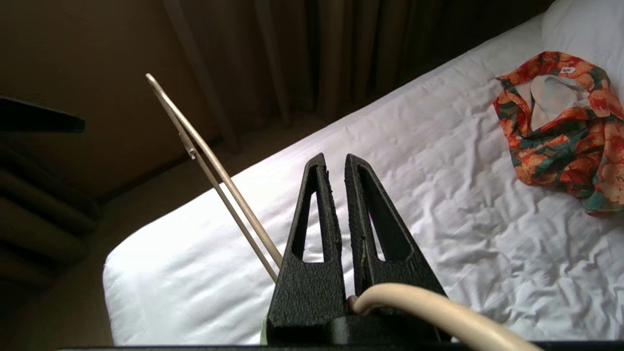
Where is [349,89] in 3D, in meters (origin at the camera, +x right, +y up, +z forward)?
(0.210, 0.499, 1.756)

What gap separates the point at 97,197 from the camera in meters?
1.480

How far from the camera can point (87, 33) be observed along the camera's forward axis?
3.575 feet

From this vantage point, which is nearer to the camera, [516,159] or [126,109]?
[516,159]

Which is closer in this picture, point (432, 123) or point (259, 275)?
point (259, 275)

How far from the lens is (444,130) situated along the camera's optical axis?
80.2cm

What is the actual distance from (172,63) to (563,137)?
56.56 inches

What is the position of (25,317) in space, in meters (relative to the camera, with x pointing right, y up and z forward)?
(-1.095, -0.532, 1.177)

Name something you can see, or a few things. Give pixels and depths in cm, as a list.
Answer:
- orange-and-dark-green floral garment (565, 132): 65.9 cm
- white pillow (585, 29): 79.0 cm

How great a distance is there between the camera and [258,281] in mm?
620

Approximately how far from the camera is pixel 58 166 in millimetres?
1289

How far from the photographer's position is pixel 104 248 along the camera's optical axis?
133.3 cm

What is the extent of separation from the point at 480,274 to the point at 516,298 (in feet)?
0.236

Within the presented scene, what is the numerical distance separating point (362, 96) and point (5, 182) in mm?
1569

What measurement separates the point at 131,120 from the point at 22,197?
50.4cm

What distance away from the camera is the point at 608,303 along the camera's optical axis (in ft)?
1.845

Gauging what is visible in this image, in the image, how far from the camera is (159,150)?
1.576m
